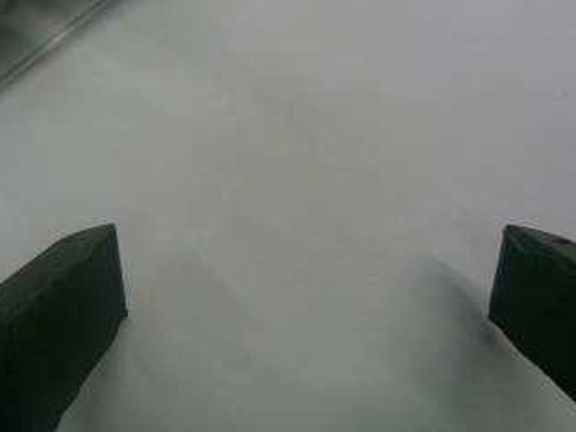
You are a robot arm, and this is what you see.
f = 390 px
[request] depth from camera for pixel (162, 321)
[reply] 99 mm
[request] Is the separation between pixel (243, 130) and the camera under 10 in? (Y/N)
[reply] Y
